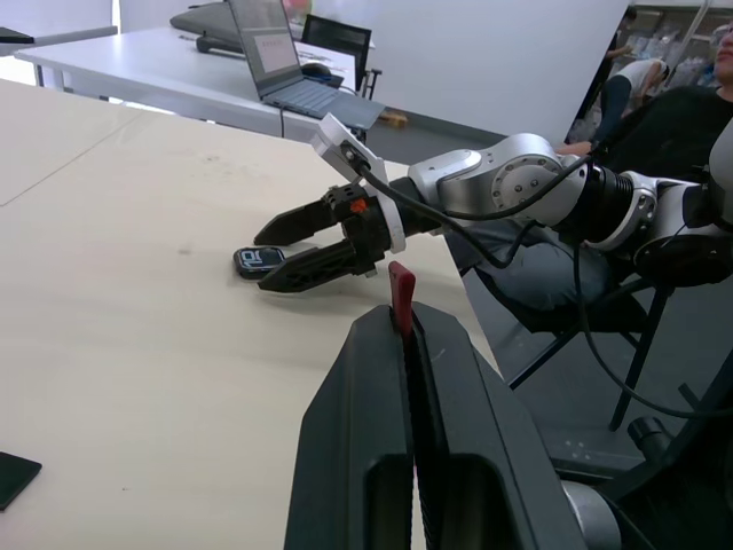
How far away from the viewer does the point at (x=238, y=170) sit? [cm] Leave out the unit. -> 53.4
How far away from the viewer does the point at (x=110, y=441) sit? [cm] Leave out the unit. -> 21.4
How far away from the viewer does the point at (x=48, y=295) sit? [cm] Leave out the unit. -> 28.7
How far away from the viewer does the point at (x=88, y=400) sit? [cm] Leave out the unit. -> 22.9
